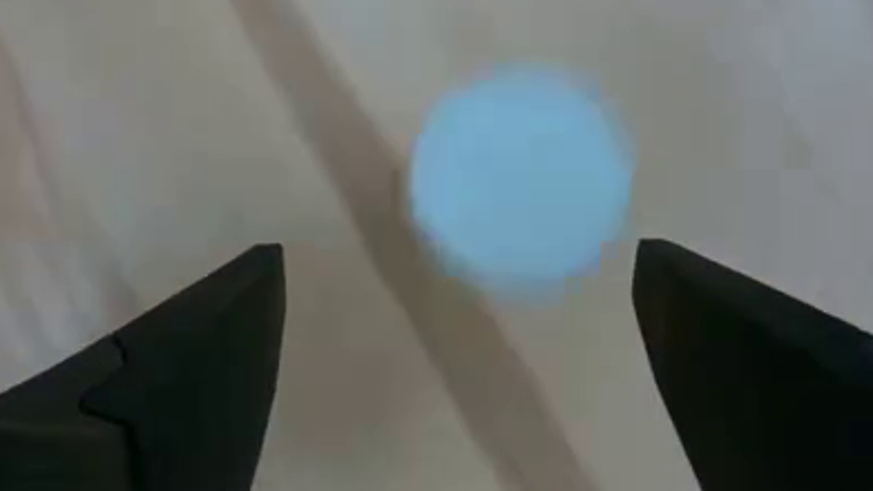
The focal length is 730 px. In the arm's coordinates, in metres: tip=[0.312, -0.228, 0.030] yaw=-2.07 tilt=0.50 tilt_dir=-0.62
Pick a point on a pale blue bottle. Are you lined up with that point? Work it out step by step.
Pale blue bottle: at (521, 179)
Spot straight below the gripper: (460, 277)
Error right in the image ~ 0.004 m
Error up in the image ~ 0.012 m
Image right, in the arm's axes = (cos(yaw), sin(yaw)) = (cos(-2.07), sin(-2.07)) = (-0.479, -0.878)
Image up, in the arm's axes = (-sin(yaw), cos(yaw)) = (0.878, -0.479)
Move = error right * image right + error up * image up = 0.004 * (-0.479, -0.878) + 0.012 * (0.878, -0.479) = (0.009, -0.009) m
Target = tip + move = (0.312, -0.228) + (0.009, -0.009) = (0.321, -0.237) m
Distance to move = sqrt(0.009**2 + (-0.009)**2) = 0.013 m
Lined up (within 0.02 m)? 0.013 < 0.02, so yes
